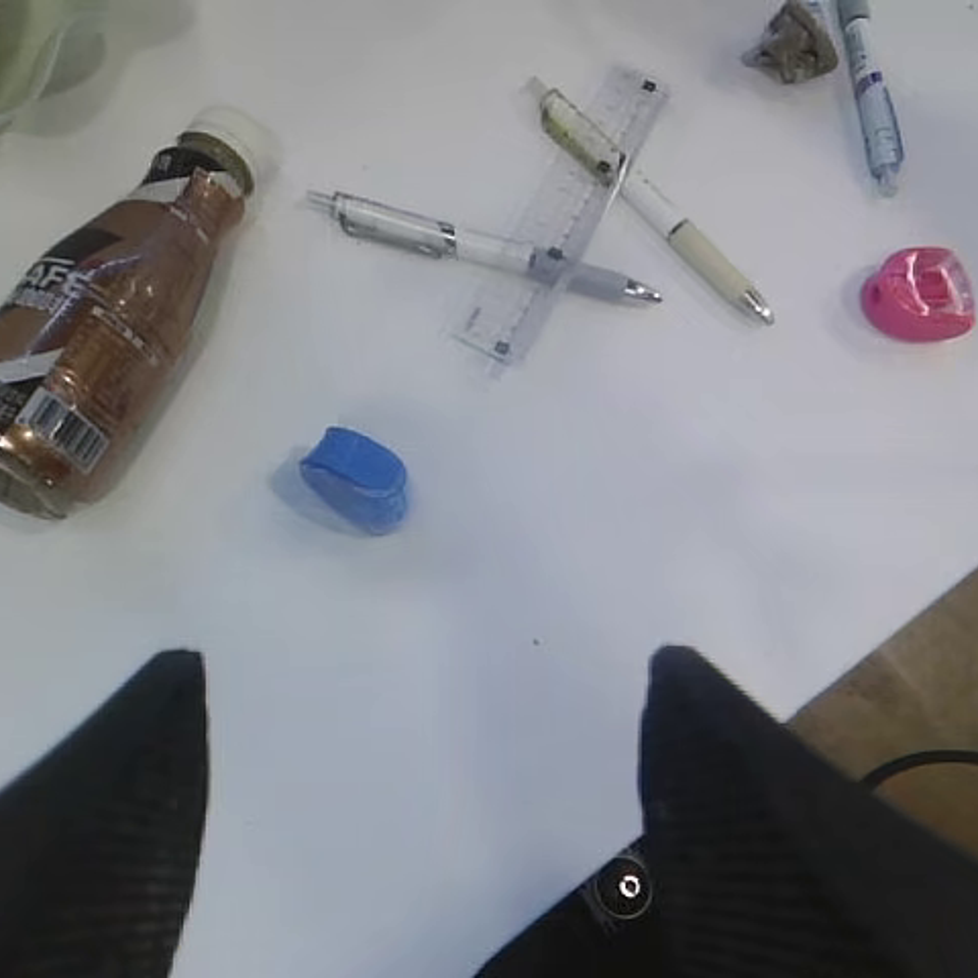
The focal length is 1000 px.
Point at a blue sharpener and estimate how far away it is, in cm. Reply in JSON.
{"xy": [355, 477], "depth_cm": 33.1}
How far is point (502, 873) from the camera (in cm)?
32.3
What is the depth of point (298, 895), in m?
0.315
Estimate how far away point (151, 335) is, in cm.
33.6
